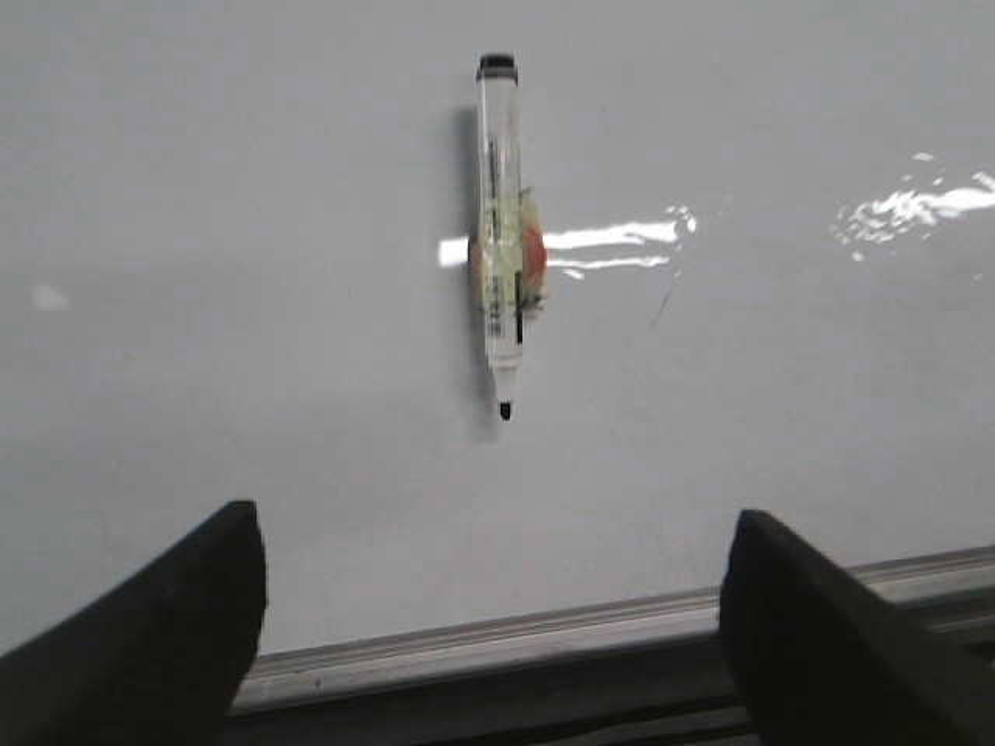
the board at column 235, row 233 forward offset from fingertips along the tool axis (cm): 19.1
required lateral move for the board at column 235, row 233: left
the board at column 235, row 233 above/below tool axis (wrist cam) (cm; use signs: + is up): +0.8
